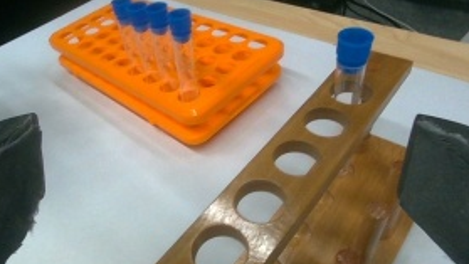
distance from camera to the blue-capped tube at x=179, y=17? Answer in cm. The depth is 24 cm.
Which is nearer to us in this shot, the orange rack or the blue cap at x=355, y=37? The blue cap is closer.
